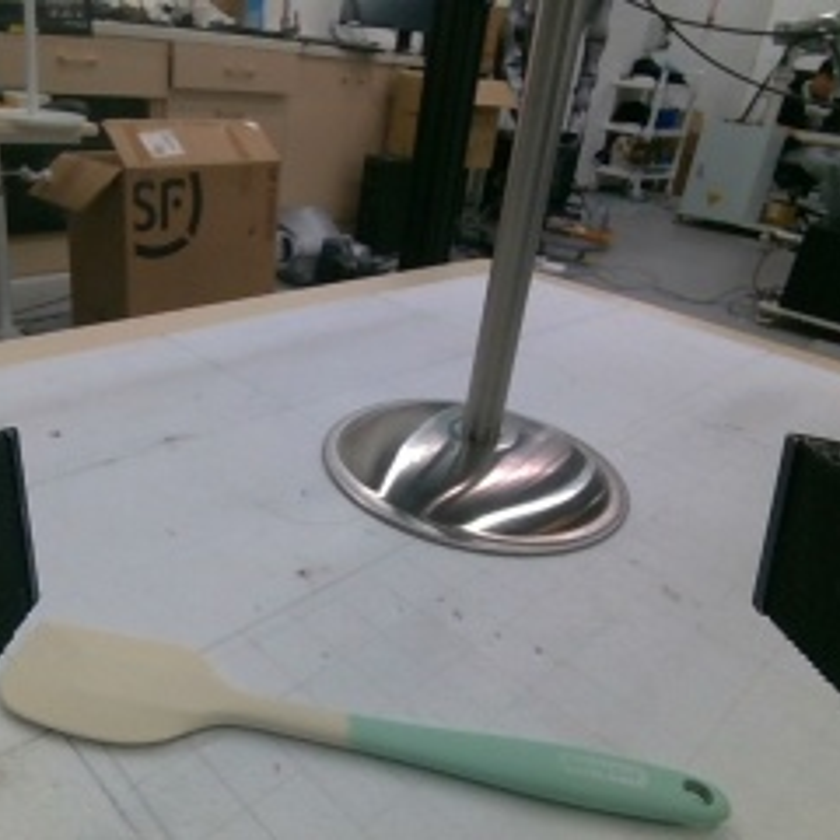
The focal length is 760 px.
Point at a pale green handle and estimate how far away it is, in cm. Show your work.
Location: (547, 771)
Edges: (352, 732), (726, 807)
Span in pixels = sqrt((726 - 352)^2 + (807 - 732)^2) = 381 px
Actual span: about 10.8 cm
Distance = focal length * actual span / span in pixels = 760 * 10.8 / 381 = 21.5 cm
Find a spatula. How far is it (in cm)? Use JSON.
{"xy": [113, 691], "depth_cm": 23.1}
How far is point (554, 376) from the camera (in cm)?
51.1
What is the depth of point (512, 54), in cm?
359.5
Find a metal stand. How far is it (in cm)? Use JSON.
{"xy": [481, 481], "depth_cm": 35.4}
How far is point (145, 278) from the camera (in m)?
1.957
